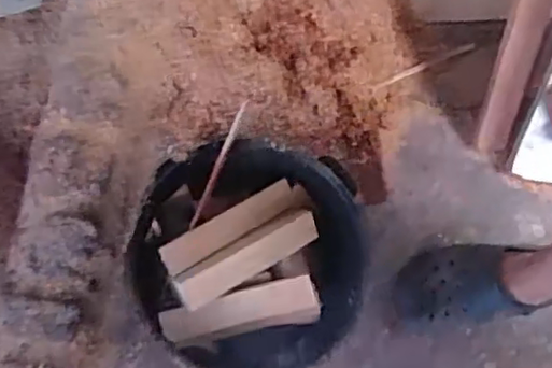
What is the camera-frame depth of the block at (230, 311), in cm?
77.4
